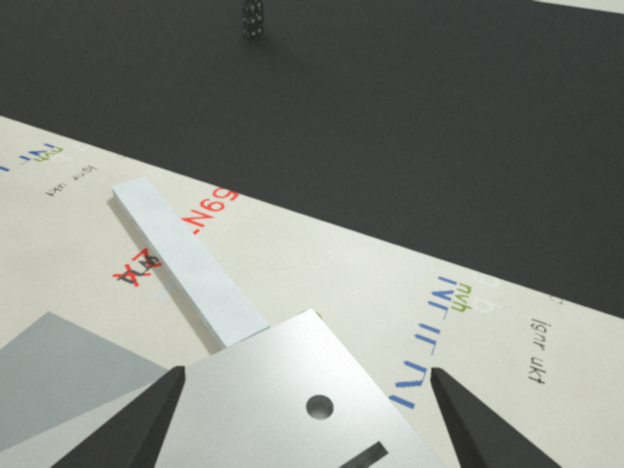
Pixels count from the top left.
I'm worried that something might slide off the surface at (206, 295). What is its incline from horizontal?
0°.
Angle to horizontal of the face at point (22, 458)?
0°.
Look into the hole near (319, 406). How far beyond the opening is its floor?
0.7 cm.
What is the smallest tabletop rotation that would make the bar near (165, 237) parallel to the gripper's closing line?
54°.
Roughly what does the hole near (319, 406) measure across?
1.0 cm.
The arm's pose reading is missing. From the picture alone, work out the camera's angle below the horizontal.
39°.
